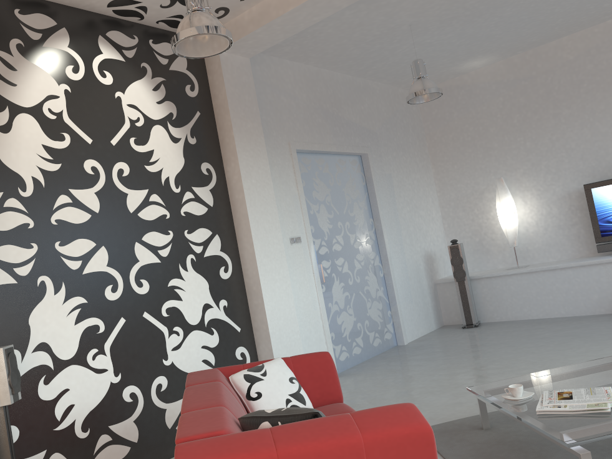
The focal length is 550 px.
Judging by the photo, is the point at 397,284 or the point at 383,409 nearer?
the point at 383,409

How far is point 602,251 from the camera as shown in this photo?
6853mm

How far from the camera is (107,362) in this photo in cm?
392

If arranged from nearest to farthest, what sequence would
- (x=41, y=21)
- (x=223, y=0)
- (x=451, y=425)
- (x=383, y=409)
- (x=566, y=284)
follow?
(x=383, y=409), (x=451, y=425), (x=41, y=21), (x=223, y=0), (x=566, y=284)

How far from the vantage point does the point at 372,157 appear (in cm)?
718

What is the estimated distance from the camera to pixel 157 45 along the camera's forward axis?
477 centimetres

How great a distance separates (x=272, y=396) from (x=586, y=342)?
11.9ft

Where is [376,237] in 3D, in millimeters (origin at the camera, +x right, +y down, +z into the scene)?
(902, 108, 7083)

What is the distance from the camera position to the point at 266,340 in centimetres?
494

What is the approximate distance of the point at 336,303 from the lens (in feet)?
20.4

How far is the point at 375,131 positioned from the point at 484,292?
2.61 metres

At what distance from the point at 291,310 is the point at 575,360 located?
2.54 meters

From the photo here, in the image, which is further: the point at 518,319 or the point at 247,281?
the point at 518,319

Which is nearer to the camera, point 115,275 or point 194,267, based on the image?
point 115,275

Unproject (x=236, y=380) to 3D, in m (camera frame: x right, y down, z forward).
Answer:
(-0.41, 0.88, 3.22)

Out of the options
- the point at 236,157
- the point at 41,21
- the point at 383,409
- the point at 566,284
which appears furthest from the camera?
the point at 566,284

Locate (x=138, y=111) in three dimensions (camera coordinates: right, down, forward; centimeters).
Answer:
(-136, -96, 450)

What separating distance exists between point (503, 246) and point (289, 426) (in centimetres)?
653

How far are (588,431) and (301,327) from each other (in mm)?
3310

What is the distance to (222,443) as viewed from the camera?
1.94 meters

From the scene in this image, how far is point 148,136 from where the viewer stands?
4.53m

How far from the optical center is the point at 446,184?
8.32m

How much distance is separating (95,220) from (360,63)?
13.0ft
